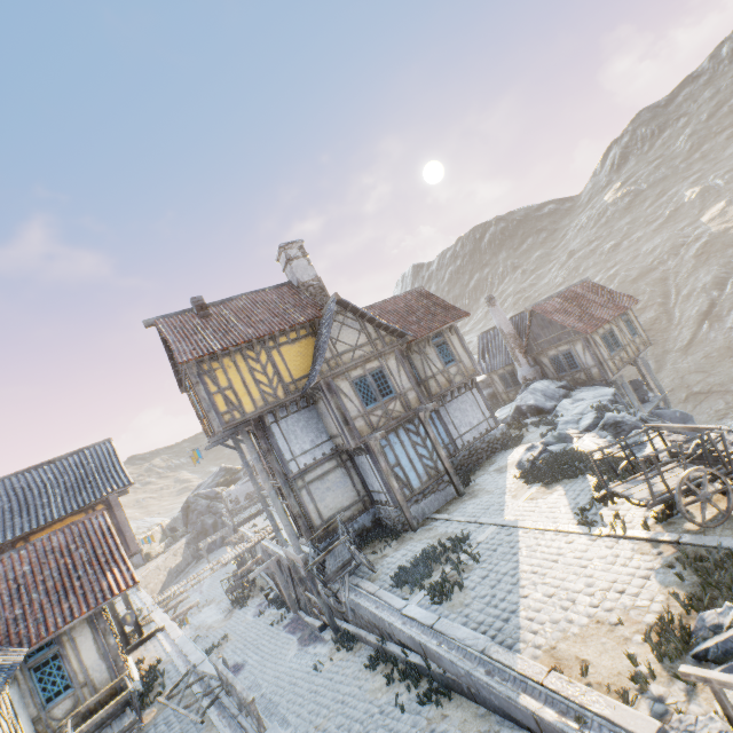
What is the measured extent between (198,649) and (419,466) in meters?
10.6

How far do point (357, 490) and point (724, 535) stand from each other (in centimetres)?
1223

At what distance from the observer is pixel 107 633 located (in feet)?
41.0

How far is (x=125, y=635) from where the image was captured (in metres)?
17.1

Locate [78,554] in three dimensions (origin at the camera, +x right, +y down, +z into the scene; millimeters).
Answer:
(-10659, 6972, 13562)

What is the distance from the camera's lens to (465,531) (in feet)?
40.4

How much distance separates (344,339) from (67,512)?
1488 centimetres

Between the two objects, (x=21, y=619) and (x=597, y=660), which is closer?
(x=597, y=660)

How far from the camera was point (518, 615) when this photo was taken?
7.66 metres

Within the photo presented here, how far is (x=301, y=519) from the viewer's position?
1541 cm

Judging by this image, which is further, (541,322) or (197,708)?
(541,322)

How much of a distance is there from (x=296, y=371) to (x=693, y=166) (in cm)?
9533

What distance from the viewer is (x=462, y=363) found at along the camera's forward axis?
1916 cm

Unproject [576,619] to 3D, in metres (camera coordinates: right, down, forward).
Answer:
(3.95, 4.75, 6.89)

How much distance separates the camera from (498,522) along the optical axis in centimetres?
1168

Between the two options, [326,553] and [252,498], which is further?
[252,498]

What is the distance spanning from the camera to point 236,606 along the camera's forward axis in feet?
84.0

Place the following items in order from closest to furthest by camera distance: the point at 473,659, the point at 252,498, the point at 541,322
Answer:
the point at 473,659, the point at 541,322, the point at 252,498

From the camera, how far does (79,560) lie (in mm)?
13406

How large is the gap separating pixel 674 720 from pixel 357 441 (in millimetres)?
11152

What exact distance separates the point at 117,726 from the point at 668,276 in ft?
219

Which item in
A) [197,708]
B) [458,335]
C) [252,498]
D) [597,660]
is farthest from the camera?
[252,498]

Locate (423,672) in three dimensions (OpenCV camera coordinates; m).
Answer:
(1.38, 7.46, 8.93)
